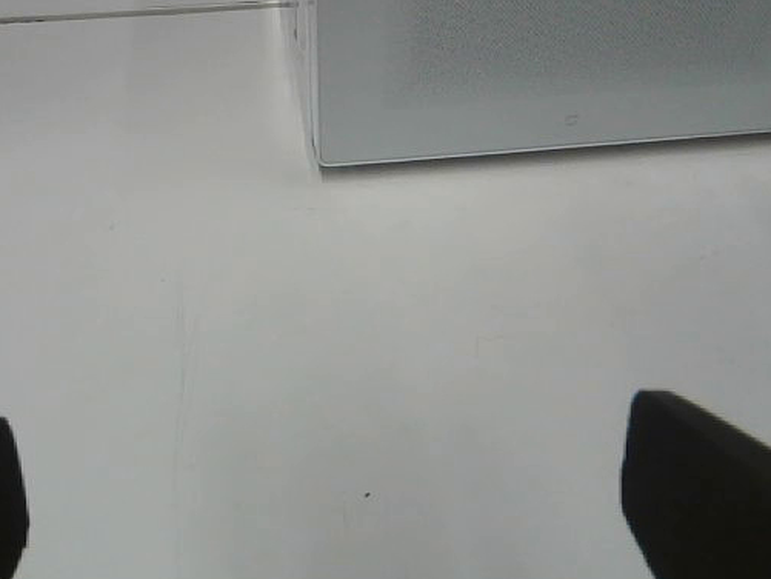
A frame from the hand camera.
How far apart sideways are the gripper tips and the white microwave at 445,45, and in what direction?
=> That's 7.8 centimeters to the right.
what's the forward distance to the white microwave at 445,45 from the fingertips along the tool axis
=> Looks like 38.5 centimeters.
